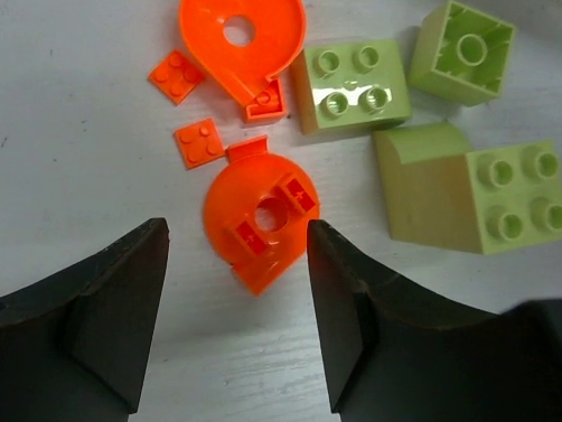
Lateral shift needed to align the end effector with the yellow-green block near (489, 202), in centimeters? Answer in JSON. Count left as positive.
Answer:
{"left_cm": -7.5}
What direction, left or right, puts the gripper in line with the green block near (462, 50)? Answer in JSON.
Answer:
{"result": "right"}
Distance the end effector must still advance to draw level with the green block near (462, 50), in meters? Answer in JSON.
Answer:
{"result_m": 0.071}
